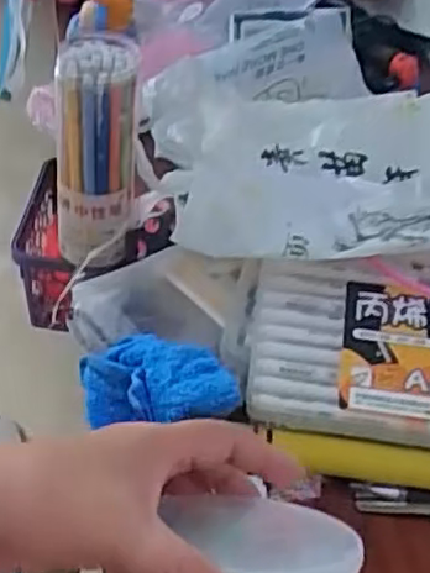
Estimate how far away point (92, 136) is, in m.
0.564
